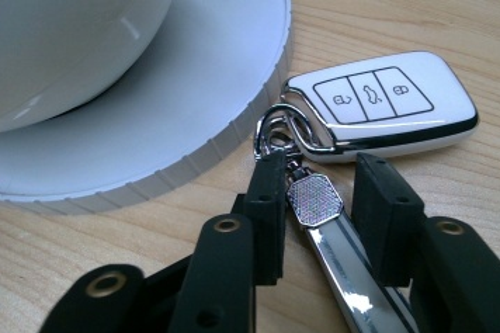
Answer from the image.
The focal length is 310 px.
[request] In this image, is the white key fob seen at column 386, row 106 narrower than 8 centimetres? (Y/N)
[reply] Y
